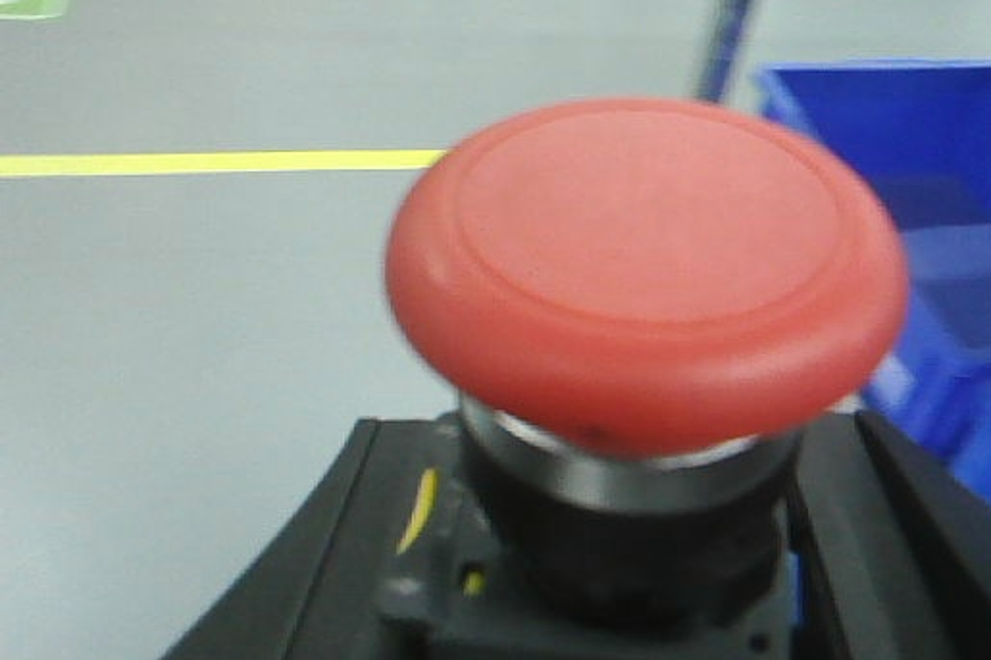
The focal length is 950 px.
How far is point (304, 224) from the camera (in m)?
1.619
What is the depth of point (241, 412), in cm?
129.4
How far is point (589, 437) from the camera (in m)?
0.076
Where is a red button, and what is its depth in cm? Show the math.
Location: (647, 276)
Opposite edges: (387, 277), (905, 277)
Size in pixels = 905 - 387 = 518 px
Actual size ≈ 4.7 cm
Depth = focal length * actual size / size in pixels = 950 * 4.7 / 518 = 8.6 cm
